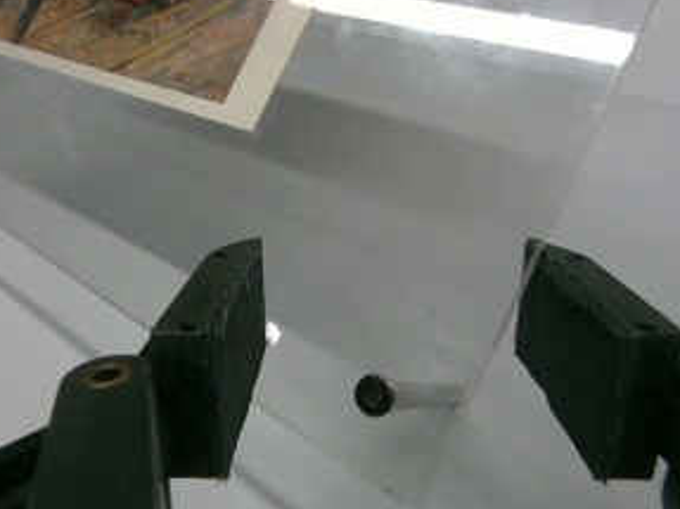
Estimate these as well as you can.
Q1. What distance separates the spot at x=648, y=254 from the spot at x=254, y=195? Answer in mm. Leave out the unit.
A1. 150

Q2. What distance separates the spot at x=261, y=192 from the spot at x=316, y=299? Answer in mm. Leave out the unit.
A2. 62

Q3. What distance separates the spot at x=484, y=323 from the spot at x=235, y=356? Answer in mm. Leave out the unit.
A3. 105

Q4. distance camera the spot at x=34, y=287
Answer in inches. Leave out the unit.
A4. 8.1

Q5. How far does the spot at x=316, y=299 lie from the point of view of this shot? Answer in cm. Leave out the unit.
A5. 18.1

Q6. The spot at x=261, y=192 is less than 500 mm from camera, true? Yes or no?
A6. Yes.

